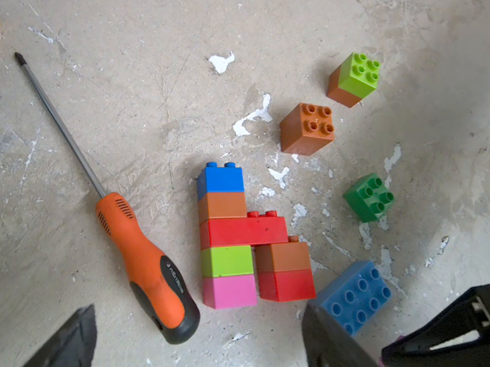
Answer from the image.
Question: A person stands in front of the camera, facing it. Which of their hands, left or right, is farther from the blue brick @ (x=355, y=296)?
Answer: Right

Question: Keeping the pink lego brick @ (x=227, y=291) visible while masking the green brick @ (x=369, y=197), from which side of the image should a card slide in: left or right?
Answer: Right

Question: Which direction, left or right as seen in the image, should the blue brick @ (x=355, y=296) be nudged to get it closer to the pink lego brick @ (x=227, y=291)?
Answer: Left

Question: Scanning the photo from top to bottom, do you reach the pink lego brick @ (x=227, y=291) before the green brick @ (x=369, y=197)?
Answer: No

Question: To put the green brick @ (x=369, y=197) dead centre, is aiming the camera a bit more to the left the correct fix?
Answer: No

